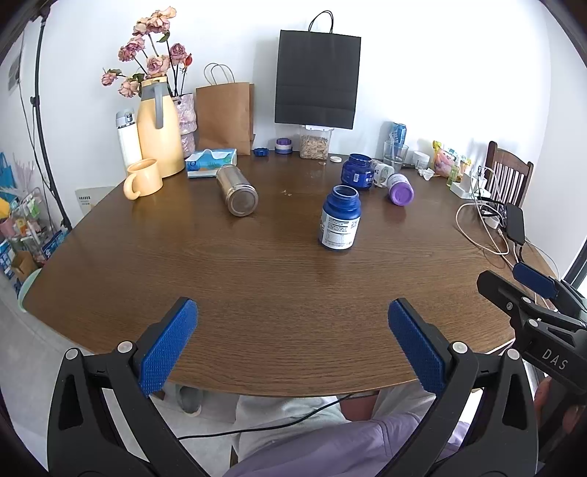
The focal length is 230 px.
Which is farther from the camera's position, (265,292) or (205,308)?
(265,292)

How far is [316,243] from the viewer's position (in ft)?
1.271

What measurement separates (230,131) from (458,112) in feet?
3.087

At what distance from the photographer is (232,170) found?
477 millimetres

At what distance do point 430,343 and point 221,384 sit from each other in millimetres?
213

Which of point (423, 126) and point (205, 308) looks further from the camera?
point (423, 126)

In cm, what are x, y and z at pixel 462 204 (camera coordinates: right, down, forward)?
(55.6, -9.7, 58.2)

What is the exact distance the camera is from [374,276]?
13.03 inches

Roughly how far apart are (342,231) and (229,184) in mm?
237

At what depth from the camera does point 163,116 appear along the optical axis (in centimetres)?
48.4

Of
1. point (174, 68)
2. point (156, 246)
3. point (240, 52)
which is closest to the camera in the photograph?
point (156, 246)

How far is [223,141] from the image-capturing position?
72.5 centimetres

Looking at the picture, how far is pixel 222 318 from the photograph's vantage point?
25.9cm

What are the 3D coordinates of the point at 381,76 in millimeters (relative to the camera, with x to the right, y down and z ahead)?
(327, -572, 628)

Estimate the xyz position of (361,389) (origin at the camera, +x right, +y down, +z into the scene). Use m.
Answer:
(0.076, 0.168, 0.194)

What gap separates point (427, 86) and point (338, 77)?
1.334ft

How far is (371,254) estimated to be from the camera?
1.216 feet

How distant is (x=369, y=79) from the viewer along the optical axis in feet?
2.103

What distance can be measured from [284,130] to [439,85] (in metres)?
0.671

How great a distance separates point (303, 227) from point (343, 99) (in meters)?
0.457

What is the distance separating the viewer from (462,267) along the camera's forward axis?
349mm

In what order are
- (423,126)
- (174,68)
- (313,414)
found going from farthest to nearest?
1. (423,126)
2. (174,68)
3. (313,414)

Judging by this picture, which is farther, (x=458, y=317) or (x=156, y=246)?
(x=156, y=246)
